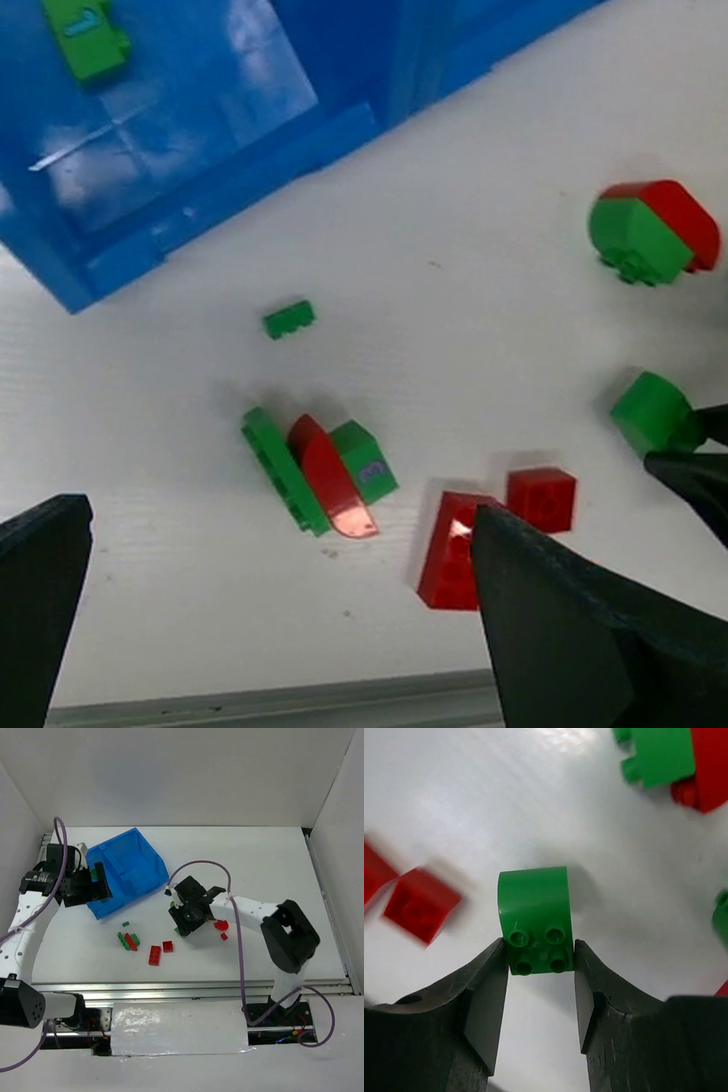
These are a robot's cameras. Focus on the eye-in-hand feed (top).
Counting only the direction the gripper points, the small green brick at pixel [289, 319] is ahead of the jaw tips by 6.8 in.
